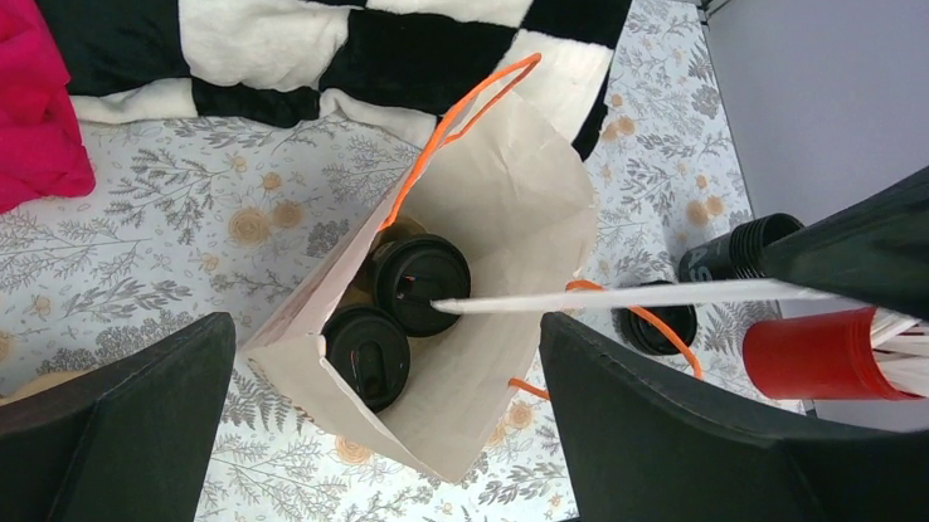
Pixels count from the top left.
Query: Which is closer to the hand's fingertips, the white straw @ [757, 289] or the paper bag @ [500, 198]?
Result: When the white straw @ [757, 289] and the paper bag are compared by distance to the fingertips, the closer is the white straw.
